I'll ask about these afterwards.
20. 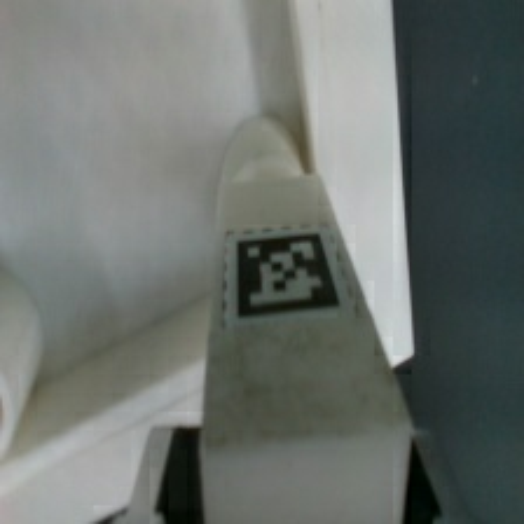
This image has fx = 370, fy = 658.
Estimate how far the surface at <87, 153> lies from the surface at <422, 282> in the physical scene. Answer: 14.3 cm
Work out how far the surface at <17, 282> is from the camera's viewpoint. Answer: 14.7 cm
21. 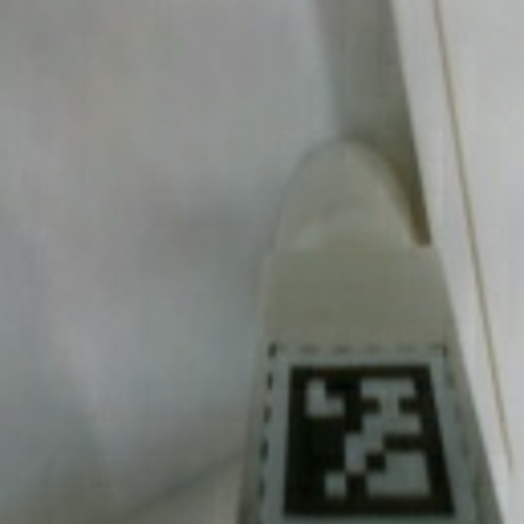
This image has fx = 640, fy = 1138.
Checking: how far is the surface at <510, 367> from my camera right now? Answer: 12.0 cm
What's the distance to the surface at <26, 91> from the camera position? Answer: 14.6 cm
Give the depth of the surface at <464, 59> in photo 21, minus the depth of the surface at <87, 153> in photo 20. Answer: -2.9 cm
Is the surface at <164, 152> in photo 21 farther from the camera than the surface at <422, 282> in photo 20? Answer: nope
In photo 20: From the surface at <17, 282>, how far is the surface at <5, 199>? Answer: 1.9 cm
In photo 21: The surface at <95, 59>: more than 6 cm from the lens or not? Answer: yep
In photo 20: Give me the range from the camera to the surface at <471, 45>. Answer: 14.3 cm
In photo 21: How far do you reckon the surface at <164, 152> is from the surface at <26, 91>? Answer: 3.0 cm
